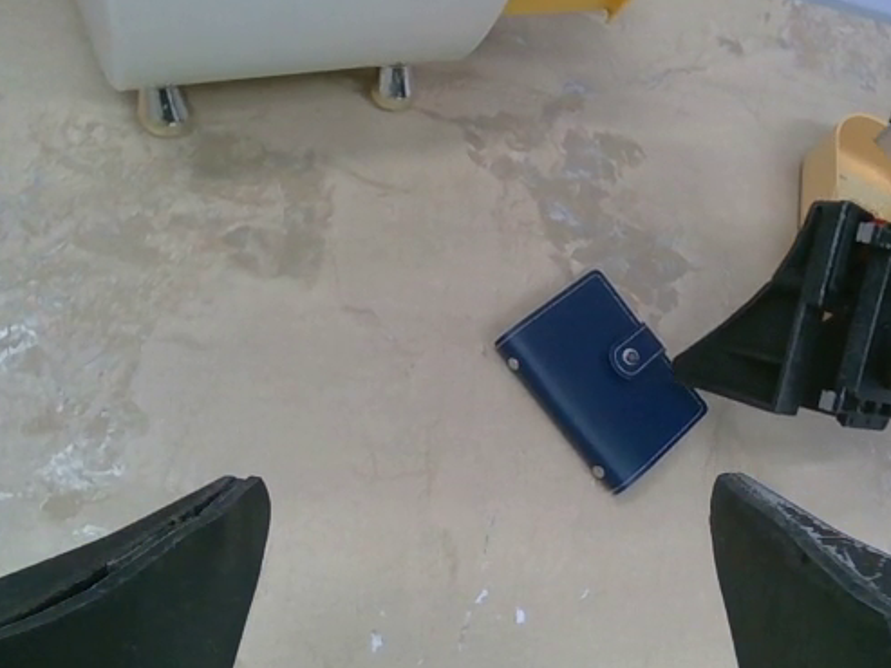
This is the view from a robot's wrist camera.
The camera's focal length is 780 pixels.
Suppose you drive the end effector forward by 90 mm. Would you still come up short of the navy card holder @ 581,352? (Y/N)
Y
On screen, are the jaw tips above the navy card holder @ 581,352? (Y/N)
N
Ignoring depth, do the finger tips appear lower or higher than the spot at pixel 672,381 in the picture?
lower
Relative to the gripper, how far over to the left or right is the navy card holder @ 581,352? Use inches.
right 1.5 in
